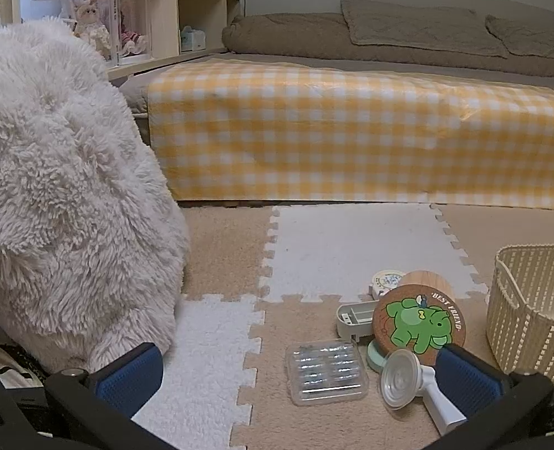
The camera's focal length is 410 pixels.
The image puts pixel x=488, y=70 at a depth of 158.5 centimeters.
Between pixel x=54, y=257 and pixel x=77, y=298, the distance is 3.8 centimeters.
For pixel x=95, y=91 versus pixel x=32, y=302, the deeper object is pixel x=95, y=91.
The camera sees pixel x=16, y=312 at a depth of 25.9 centimeters.
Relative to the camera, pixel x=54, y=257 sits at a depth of 28.6 centimeters.
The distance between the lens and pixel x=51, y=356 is 28.5 centimeters.
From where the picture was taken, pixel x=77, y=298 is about 30.0 centimeters away.
